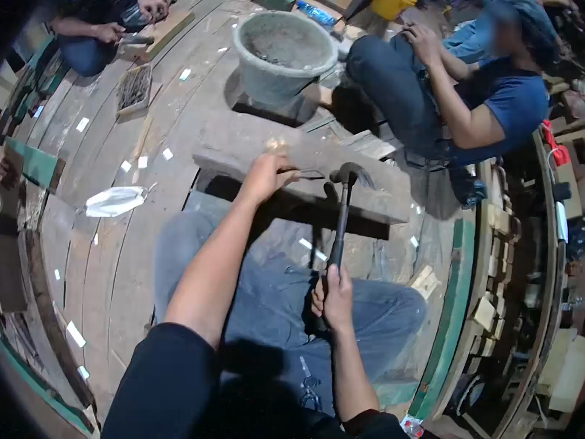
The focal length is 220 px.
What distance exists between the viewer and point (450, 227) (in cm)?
81.6

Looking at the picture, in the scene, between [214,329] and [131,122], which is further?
[131,122]

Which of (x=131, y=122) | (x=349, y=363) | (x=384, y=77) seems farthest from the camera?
(x=131, y=122)

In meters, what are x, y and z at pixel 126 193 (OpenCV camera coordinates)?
(-0.450, -0.067, 0.478)

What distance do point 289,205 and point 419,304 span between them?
1.328 feet

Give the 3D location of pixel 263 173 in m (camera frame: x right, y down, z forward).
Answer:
(-0.051, -0.081, 0.387)

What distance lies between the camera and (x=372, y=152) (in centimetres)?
63.7

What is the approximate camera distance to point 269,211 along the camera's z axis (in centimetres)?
58.0

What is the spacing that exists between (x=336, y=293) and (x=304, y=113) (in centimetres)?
55.6

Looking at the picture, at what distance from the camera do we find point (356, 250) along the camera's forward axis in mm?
660

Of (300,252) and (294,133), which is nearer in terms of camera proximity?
(294,133)

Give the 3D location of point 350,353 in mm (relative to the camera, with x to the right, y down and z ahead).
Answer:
(100, 244, 343)

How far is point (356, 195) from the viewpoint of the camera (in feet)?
1.775

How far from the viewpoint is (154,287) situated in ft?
1.043

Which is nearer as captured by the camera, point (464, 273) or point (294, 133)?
point (294, 133)

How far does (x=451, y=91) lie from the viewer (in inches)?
16.50

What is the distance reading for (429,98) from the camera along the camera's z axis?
520mm

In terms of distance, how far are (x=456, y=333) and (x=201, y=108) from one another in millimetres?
1287

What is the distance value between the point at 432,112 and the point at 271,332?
747mm

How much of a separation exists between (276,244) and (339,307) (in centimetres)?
27.5

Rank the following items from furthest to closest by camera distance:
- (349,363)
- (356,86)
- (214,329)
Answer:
(356,86) → (349,363) → (214,329)

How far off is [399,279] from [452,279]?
1.041 feet

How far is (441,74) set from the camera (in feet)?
1.354
